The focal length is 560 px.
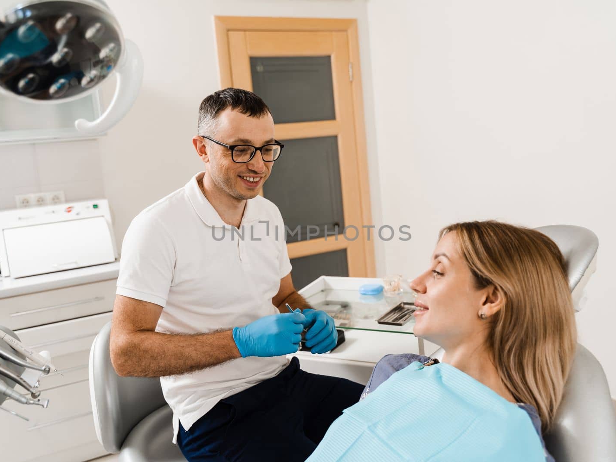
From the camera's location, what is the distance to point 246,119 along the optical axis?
1.50 meters

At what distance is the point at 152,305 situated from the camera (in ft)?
4.41

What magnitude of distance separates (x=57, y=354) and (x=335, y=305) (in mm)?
1340

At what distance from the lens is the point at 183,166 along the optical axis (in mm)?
3223

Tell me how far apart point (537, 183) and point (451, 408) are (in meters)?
1.98

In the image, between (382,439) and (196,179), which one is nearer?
(382,439)

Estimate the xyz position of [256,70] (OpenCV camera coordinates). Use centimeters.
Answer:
(-32, -98, 339)

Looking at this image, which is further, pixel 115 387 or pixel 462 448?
pixel 115 387

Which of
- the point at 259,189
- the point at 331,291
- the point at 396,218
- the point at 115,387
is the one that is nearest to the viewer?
the point at 115,387

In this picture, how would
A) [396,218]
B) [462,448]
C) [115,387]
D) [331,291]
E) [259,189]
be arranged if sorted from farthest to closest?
[396,218] > [331,291] > [259,189] > [115,387] > [462,448]

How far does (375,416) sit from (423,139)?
2588 millimetres

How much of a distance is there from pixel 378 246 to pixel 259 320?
2594 millimetres

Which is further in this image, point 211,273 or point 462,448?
point 211,273

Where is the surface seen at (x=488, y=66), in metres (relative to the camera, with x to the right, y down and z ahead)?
(0.92, -0.84, 2.82)

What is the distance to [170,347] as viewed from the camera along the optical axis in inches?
51.1

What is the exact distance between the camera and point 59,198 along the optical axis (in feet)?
9.52

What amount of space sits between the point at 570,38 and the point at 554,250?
1701 mm

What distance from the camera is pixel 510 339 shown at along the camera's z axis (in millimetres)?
1050

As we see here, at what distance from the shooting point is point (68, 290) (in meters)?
2.43

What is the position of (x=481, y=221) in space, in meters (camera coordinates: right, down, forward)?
(0.35, -0.02, 1.13)

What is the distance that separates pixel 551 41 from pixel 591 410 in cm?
201

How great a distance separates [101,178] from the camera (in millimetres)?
3016

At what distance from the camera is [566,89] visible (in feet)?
8.01
